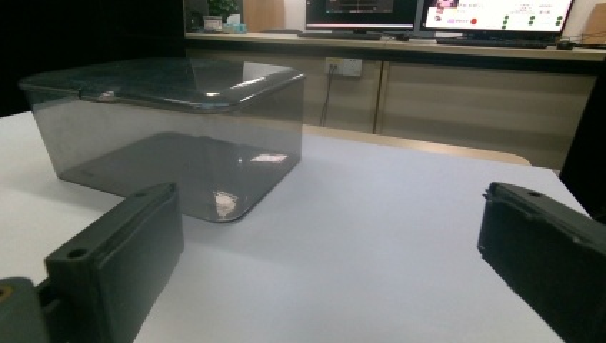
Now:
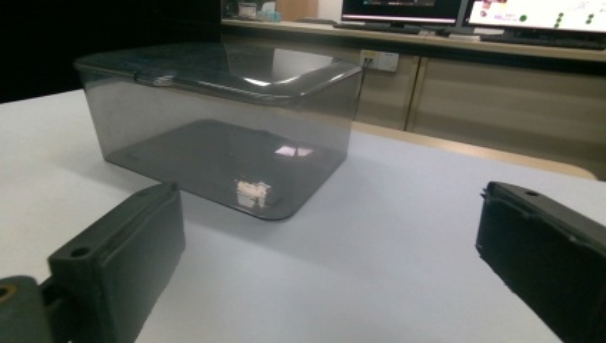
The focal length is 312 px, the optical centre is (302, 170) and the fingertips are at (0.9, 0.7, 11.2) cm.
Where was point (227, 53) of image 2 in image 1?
[187, 67]
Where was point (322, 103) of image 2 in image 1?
[264, 109]
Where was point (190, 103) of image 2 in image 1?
[137, 117]
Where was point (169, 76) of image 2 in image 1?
[110, 91]
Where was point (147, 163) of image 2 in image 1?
[103, 178]
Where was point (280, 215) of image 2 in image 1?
[230, 216]
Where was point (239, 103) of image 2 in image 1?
[180, 113]
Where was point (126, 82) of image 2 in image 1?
[74, 99]
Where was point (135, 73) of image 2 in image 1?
[79, 90]
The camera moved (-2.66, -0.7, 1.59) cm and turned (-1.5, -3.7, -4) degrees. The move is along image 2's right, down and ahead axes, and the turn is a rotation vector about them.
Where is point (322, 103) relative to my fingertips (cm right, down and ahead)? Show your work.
Match in image 1: (264, 109)
Lens distortion: small
With the camera's turn undone = (264, 109) rotated by (1.5, 3.7, 4) degrees = (289, 99)
Parallax in x = 289 - 322 = -33 px
Pixels from centre = 289 - 302 = -13 px
Depth = (focal length * move right - pixels from centre * move ahead) / parallax = (312 * (-2.66) - (-13) * 1.59) / (-33) = (-829.92 - (-20.67)) / (-33) = -809.25 / (-33) = 24.5 cm
Right of the camera = (x - centre x) * depth / focal length = (322 - 302) * 24.5 / 312 = 1.6 cm
Down from the camera = (y - centre y) * depth / focal length = (103 - 170) * 24.5 / 312 = -5.3 cm
Offset = (right, down, depth) - fingertips = (1.6, -5.3, 24.5) - (0.9, 0.7, 11.2) = (0.7, -6.0, 13.3) cm
Between the fingers? no
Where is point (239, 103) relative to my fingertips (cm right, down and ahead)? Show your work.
Match in image 1: (180, 113)
Lens distortion: small
With the camera's turn undone = (180, 113) rotated by (1.5, 3.7, 4) degrees = (207, 98)
Parallax in x = 207 - 239 = -32 px
Pixels from centre = 207 - 302 = -95 px
Depth = (focal length * move right - pixels from centre * move ahead) / parallax = (312 * (-2.66) - (-95) * 1.59) / (-32) = (-829.92 - (-151.05)) / (-32) = -678.87 / (-32) = 21.2 cm
Right of the camera = (x - centre x) * depth / focal length = (239 - 302) * 21.2 / 312 = -4.3 cm
Down from the camera = (y - centre y) * depth / focal length = (103 - 170) * 21.2 / 312 = -4.6 cm
Offset = (right, down, depth) - fingertips = (-4.3, -4.6, 21.2) - (0.9, 0.7, 11.2) = (-5.2, -5.3, 10.0) cm
Between the fingers? no
